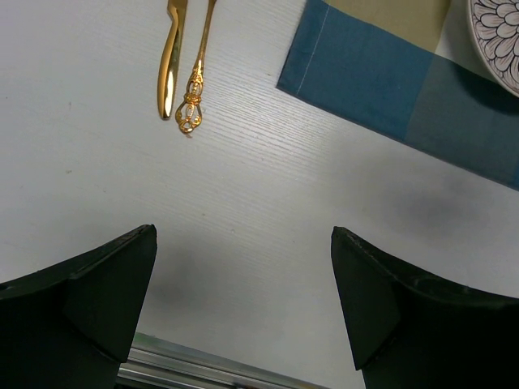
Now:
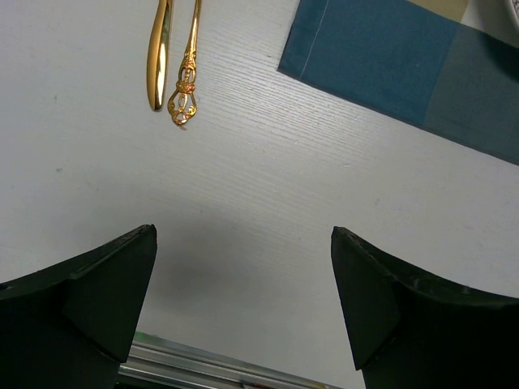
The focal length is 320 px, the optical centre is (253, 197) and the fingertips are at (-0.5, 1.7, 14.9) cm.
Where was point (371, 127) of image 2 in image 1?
[359, 141]
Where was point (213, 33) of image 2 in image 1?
[219, 52]
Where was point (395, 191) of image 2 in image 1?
[380, 199]
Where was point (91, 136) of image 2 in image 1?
[101, 141]
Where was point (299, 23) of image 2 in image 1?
[296, 46]
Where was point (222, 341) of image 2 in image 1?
[217, 342]
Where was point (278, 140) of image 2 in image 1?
[276, 150]
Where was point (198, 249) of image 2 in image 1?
[197, 250]
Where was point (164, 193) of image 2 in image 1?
[167, 196]
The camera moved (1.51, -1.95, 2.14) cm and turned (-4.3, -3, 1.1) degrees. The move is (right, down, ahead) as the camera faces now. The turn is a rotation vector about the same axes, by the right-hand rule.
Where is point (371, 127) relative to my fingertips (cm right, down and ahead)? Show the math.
Same point in image 1: (359, 141)
Lens distortion: small
Without the rotation = (359, 141) rotated by (4.3, 3, -1.1) degrees = (379, 112)
Shift in y = 112 − 127 = -15 px
Pixels from centre = 112 − 197 = -85 px
Depth = (focal length × move down − pixels from centre × move ahead) / shift = (320 × (-1.95) − (-85) × 2.14) / (-15) = (-624 − (-181.9)) / (-15) = -442.1 / (-15) = 29.5 cm
Right of the camera = (x − centre x) × depth / focal length = (371 − 253) × 29.5 / 320 = 10.9 cm
Down from the camera = (y − centre y) × depth / focal length = (127 − 197) × 29.5 / 320 = -6.5 cm
From the fingertips = (right, down, depth) − fingertips = (10.9, -6.5, 29.5) − (-0.5, 1.7, 14.9) = (11.4, -8.2, 14.6) cm
Is that point where the fingertips would close? no
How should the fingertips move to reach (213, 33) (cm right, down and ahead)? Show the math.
Same point in image 1: (219, 52)
Lens distortion: small
Without the rotation = (219, 52) rotated by (4.3, 3, -1.1) degrees = (232, 23)
Shift in x = 232 − 213 = 19 px
Pixels from centre = 232 − 253 = -21 px
Depth = (focal length × move right − pixels from centre × move ahead) / shift = (320 × 1.51 − (-21) × 2.14) / 19 = (483.2 − (-44.94)) / 19 = 528.14 / 19 = 27.8 cm
Right of the camera ≈ -3.5 cm
Down from the camera ≈ -14.4 cm
From the fingertips = (right, down, depth) − fingertips = (-3.5, -14.4, 27.8) − (-0.5, 1.7, 14.9) = (-3.0, -16.1, 12.9) cm
Is that point where the fingertips would close? no
